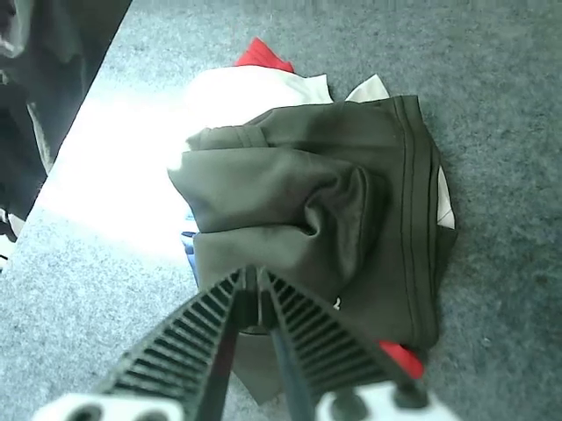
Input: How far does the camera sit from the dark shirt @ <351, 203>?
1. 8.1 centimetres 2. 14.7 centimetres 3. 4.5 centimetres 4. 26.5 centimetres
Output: 4. 26.5 centimetres
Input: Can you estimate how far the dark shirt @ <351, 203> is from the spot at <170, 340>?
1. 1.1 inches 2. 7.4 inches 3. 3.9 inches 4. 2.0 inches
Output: 2. 7.4 inches
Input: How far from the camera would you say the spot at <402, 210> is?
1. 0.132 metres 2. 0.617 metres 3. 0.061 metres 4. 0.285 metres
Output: 4. 0.285 metres
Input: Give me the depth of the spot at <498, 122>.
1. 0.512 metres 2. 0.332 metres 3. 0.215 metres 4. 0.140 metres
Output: 2. 0.332 metres
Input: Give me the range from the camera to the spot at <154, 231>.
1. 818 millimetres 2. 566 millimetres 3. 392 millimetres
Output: 3. 392 millimetres
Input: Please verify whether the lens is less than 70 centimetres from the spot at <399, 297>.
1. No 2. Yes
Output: 2. Yes
